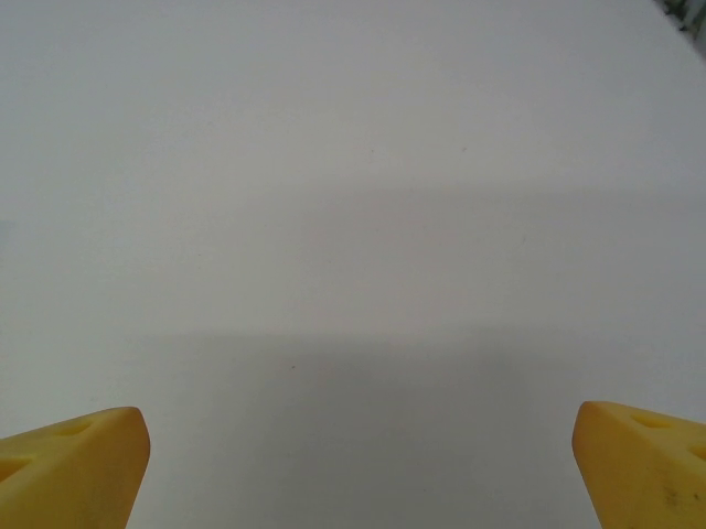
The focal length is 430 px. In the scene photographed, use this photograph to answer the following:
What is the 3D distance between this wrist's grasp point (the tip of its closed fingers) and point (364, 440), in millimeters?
64

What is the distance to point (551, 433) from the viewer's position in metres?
0.155

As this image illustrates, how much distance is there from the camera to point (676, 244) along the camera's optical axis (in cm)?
21.1

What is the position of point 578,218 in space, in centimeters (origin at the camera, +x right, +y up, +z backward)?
(11.3, 2.3, -21.8)

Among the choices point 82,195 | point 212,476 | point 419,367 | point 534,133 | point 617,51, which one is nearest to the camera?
point 212,476

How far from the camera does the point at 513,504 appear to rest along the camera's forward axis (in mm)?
142

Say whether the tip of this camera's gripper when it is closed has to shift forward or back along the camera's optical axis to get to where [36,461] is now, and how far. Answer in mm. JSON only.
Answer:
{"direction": "back", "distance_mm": 24}

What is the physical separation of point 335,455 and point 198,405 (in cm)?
5.3

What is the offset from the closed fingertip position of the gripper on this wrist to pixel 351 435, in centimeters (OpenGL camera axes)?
(-0.2, -2.5, -5.9)

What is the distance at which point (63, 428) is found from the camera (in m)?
0.081

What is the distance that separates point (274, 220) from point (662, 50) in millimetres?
327

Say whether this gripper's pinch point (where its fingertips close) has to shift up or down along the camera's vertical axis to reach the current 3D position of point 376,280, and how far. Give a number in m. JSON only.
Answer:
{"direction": "up", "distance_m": 0.028}

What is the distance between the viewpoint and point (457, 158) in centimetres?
24.0

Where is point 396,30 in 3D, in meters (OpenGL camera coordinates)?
(0.031, 0.175, -0.321)

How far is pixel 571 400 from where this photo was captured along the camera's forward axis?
16.3 cm

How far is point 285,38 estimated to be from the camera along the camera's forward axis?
1.008ft

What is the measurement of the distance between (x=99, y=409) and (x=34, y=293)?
65 mm

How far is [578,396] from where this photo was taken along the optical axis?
0.164 m

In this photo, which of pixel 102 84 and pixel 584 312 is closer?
pixel 584 312

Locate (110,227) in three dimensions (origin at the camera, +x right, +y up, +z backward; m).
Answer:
(-0.115, 0.017, -0.202)

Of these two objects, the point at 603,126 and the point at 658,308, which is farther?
the point at 603,126

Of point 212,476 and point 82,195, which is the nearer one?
point 212,476

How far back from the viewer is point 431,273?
0.194 m

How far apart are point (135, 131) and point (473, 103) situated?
0.667ft

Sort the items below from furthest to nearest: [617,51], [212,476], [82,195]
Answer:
[617,51] → [82,195] → [212,476]

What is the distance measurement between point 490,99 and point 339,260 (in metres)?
0.160

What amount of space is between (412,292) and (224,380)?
0.277 feet
